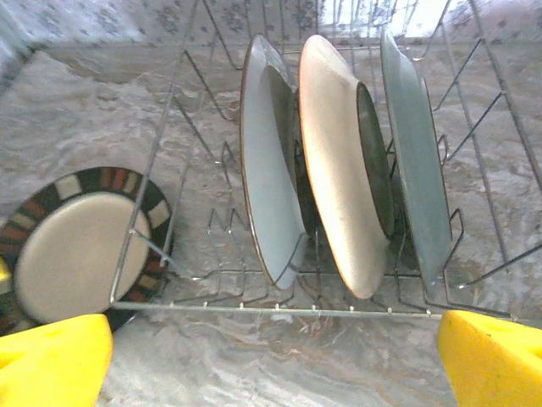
How much is the distance from the surface at (281,252) to the plain pale teal plate seen at (415,161)?
A. 106 mm
B. 169 mm
C. 270 mm
D. 433 mm
Answer:
A
How far is the plain pale teal plate seen at (415,161) from me, looking through this camera?
A. 191 mm
B. 41 mm
C. 412 mm
D. 88 mm
Answer:
A
Range to the surface at (345,267)?
A. 461 mm
B. 213 mm
Answer:
B
Compare the surface at (330,288) with the surface at (281,252): which one is closer to the camera?
A. the surface at (330,288)
B. the surface at (281,252)
Answer:
B
Would you say the surface at (146,234) lies more than 200 mm from where the camera is?
A. Yes
B. No
Answer:
A
How far does the surface at (218,28) lie from the point of view of this shot?
A. 386 mm
B. 806 mm
C. 558 mm
Answer:
C
What's the distance from my viewpoint to the surface at (348,91)?
A. 44 mm
B. 134 mm
C. 77 mm
D. 235 mm
Answer:
D
Estimate depth: the surface at (266,209).
A. 103 mm
B. 72 mm
C. 210 mm
D. 147 mm
Answer:
C
